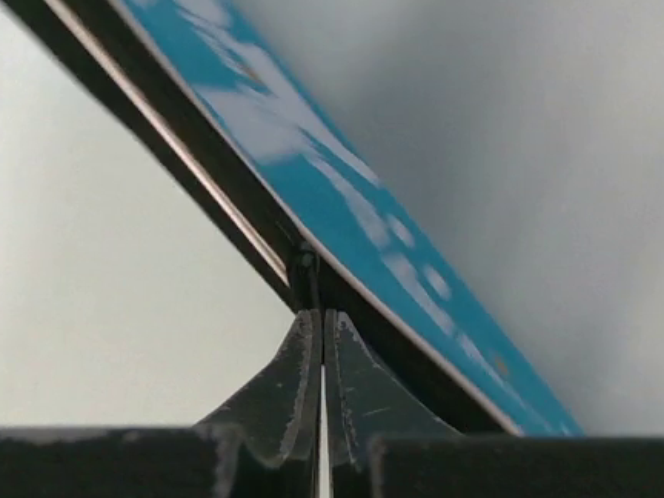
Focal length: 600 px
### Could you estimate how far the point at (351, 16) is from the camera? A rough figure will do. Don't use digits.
Thirty-three centimetres.

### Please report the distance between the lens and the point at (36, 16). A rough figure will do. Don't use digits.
Fifteen centimetres.

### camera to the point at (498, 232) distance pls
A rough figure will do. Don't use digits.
Thirty centimetres.

